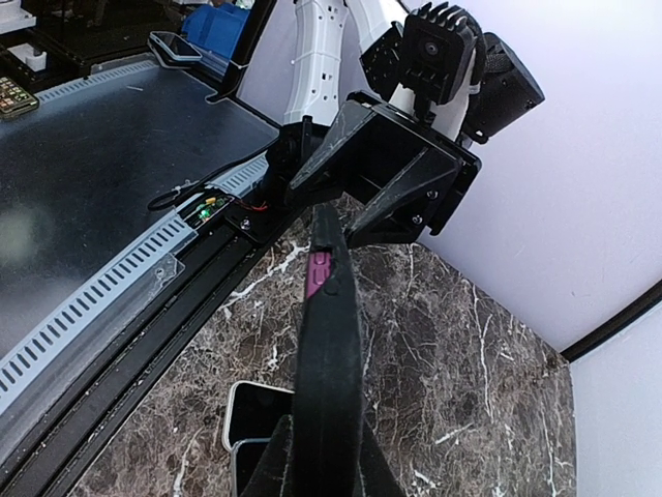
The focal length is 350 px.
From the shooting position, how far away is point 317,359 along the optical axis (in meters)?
0.058

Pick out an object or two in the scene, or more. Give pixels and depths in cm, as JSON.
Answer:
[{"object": "pink side button", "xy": [319, 271], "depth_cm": 8.9}]

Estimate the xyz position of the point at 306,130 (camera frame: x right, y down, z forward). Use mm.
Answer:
(-18, -145, 418)

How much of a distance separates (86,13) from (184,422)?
3412 millimetres

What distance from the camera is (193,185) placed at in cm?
47.6

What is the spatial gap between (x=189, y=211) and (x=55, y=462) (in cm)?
34.0

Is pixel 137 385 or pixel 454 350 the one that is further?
pixel 454 350

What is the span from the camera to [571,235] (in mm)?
586

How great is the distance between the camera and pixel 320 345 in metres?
0.060

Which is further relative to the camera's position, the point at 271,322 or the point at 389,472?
the point at 271,322

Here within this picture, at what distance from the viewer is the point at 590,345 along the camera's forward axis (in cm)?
66.0

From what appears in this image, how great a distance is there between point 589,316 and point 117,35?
10.784ft

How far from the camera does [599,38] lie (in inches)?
15.04

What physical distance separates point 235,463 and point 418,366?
0.291m

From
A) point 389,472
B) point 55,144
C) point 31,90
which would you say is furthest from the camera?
point 31,90

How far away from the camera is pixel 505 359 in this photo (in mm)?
565

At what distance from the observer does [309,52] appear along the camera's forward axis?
411mm

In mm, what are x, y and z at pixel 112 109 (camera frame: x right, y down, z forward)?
(-354, -237, 498)
